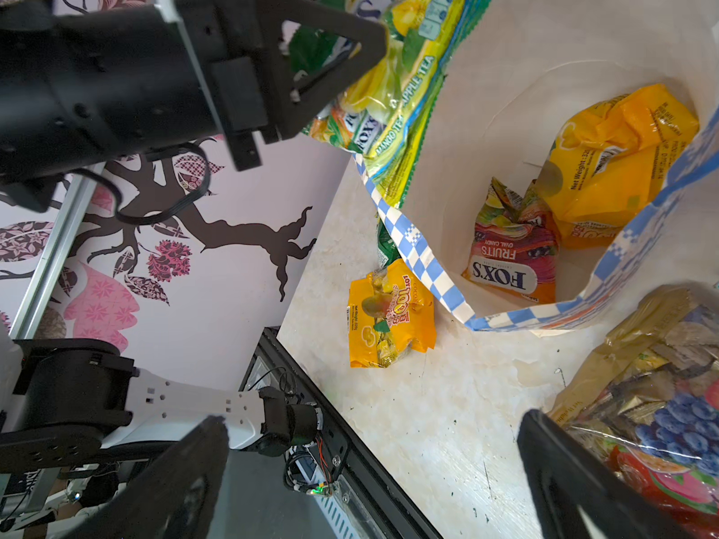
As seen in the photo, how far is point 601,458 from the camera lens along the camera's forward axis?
0.874 feet

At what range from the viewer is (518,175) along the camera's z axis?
42.4 centimetres

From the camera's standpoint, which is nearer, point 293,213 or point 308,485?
point 308,485

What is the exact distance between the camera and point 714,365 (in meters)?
0.22

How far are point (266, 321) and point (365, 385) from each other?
38.4 cm

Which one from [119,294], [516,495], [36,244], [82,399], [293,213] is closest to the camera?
[82,399]

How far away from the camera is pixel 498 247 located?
1.229 ft

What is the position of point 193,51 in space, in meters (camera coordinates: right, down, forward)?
(-0.068, -0.084, 0.125)

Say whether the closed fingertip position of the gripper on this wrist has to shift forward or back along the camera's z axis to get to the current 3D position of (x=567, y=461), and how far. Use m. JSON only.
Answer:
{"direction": "back", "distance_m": 0.024}

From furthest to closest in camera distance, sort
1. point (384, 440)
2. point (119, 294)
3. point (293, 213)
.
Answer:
point (293, 213) → point (119, 294) → point (384, 440)

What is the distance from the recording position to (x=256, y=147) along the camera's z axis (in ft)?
0.51

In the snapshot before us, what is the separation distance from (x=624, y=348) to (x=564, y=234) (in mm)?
123

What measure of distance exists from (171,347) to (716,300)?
33.99 inches

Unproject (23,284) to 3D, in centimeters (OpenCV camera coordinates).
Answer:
(-55.9, 2.2, 53.1)

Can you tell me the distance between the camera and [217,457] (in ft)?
0.31

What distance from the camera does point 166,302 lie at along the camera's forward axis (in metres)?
0.67

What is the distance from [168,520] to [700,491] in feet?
1.10

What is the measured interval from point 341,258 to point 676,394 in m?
0.55

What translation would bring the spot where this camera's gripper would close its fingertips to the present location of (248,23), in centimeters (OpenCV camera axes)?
(-5.3, -14.6, 3.2)

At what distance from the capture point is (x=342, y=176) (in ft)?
2.73

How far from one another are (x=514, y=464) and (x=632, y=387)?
0.17m

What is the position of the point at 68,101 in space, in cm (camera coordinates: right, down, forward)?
(-12.7, -6.9, 13.7)

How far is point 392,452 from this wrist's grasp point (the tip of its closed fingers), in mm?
426

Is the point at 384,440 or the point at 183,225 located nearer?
the point at 384,440

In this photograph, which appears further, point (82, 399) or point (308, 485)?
point (308, 485)

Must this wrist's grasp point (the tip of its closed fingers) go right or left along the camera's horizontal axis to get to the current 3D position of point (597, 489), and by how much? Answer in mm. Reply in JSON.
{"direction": "right", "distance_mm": 45}

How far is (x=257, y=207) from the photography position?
2.360 ft
